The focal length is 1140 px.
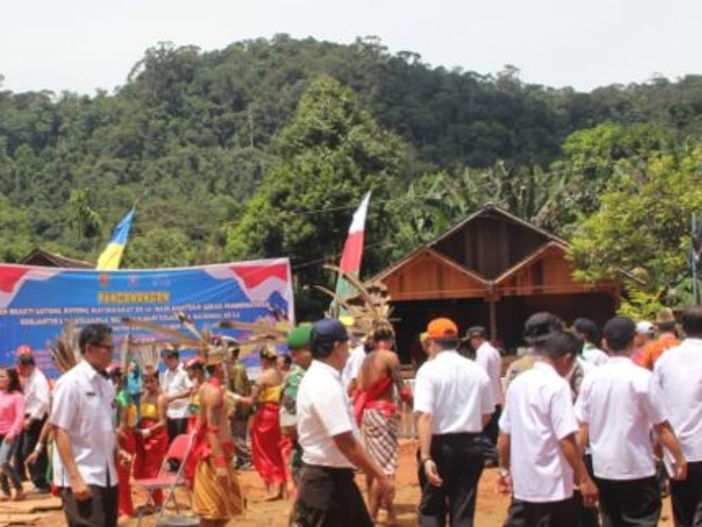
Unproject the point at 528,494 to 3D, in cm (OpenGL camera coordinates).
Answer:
(101, -132, -657)

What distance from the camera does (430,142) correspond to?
226ft

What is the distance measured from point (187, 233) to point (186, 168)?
52.0 ft

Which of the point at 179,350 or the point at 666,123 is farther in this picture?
the point at 666,123

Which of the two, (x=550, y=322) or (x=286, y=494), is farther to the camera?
(x=286, y=494)

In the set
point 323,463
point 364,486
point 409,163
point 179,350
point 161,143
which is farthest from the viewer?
point 161,143

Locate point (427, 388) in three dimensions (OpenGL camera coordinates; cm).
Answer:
(48, -80, -732)

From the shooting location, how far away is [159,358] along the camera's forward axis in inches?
663

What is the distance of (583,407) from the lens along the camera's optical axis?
715 cm

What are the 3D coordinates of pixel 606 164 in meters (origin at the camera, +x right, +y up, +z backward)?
(8.75, 3.36, -40.67)

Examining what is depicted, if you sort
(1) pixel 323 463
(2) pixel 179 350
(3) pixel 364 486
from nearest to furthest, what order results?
(1) pixel 323 463 → (3) pixel 364 486 → (2) pixel 179 350

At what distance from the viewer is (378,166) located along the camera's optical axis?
133 feet

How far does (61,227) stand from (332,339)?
57.9m

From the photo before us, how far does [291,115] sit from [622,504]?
2835 inches

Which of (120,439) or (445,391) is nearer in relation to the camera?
(445,391)

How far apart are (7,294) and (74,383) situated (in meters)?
11.0

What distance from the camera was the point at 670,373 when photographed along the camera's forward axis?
772 cm

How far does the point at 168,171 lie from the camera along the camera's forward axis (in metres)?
70.4

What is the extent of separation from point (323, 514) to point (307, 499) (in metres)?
0.13

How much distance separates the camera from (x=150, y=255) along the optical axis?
1856 inches

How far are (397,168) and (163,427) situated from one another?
98.9 ft

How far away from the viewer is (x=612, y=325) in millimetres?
7098

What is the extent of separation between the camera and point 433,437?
733 centimetres
